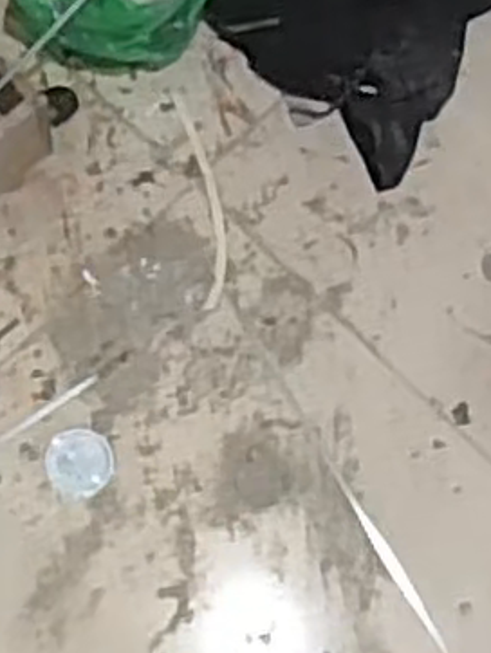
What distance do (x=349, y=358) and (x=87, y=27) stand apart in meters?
0.525

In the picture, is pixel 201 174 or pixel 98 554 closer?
pixel 98 554

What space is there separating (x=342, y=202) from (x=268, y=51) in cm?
22.8

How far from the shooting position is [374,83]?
1.616 metres

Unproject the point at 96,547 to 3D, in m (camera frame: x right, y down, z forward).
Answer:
(-0.179, 0.266, 1.429)

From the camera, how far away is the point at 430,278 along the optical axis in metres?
1.566

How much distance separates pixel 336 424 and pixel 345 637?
0.257m

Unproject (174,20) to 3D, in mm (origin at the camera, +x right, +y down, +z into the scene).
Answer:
(-92, -388, 1537)

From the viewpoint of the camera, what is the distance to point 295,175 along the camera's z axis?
1598 mm

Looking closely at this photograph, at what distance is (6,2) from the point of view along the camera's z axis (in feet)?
5.267

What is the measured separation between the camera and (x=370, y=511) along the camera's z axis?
4.855 feet

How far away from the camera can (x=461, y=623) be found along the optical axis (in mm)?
1460

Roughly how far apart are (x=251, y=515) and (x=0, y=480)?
1.007ft

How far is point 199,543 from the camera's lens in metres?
1.443

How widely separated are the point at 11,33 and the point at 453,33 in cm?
59.2

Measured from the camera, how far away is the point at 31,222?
1.535m

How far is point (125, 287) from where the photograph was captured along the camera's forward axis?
1522 millimetres

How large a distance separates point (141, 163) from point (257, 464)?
0.420 metres

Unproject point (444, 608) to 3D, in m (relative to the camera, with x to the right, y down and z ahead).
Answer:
(0.239, 0.340, 1.467)
